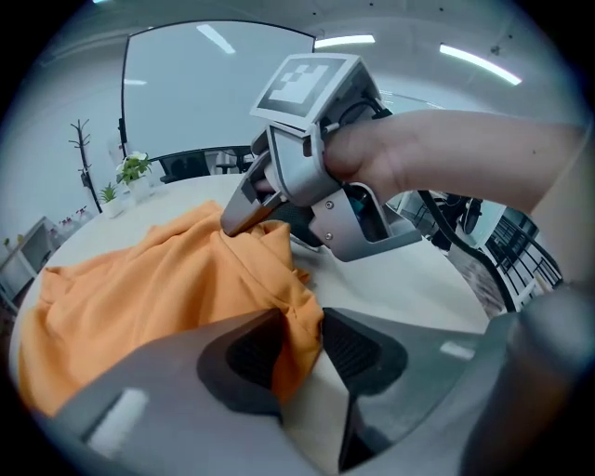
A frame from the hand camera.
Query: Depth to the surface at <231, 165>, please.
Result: 114.6 centimetres.
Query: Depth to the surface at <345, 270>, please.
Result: 16.9 centimetres.
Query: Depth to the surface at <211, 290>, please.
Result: 10.9 centimetres.
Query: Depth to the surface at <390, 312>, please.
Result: 12.4 centimetres.
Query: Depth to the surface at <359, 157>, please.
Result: 7.9 centimetres.
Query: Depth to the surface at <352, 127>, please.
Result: 7.6 centimetres.
